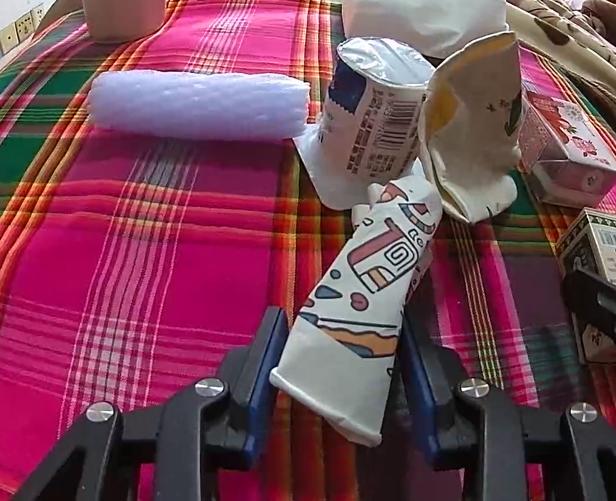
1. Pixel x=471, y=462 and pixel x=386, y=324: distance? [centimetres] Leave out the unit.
4.2
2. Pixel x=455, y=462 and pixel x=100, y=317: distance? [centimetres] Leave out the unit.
12.3
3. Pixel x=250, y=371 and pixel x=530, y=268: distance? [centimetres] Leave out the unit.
14.1
